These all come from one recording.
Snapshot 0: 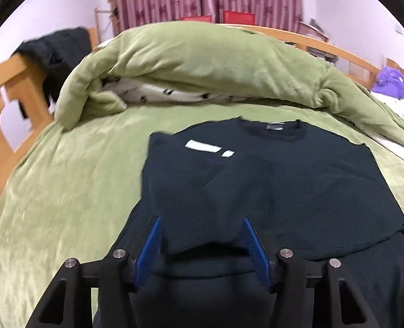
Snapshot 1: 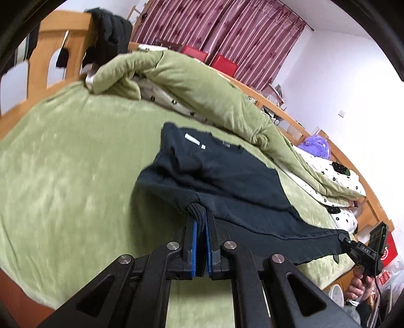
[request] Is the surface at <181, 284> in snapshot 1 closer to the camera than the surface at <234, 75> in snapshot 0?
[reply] Yes
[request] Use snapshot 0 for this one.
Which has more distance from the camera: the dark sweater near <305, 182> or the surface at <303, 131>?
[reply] surface at <303, 131>
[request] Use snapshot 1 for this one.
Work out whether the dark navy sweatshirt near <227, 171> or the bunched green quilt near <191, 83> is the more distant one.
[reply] bunched green quilt
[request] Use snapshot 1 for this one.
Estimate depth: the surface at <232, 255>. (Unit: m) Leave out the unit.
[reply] 0.070
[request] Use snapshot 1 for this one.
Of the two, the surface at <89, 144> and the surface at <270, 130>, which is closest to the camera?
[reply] surface at <89, 144>
